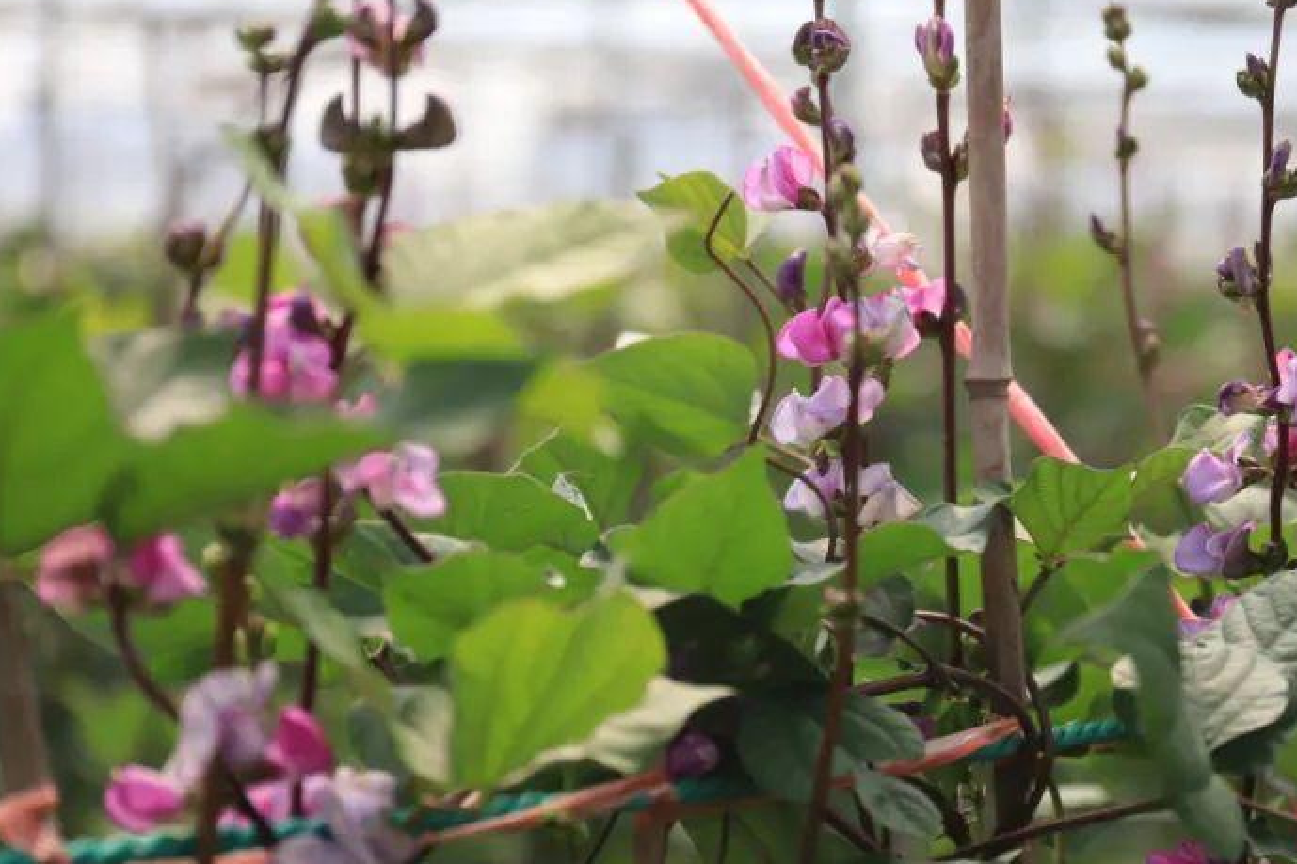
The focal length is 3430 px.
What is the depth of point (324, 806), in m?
1.119
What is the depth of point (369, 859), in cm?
111.9
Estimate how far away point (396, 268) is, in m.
1.116
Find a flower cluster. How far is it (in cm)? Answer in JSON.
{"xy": [272, 797], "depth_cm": 113.8}
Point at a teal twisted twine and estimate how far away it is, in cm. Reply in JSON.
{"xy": [415, 819], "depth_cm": 115.5}
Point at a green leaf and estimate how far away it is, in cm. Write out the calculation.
Position in the image: (1164, 704)
Opposite edges: (1120, 593), (1222, 853)
Apparent size = sqrt((1222 - 1120)^2 + (853 - 593)^2) = 279 px
Real size: about 9.7 cm
Distance = focal length * real size / apparent size = 3430 * 9.7 / 279 = 119.3 cm
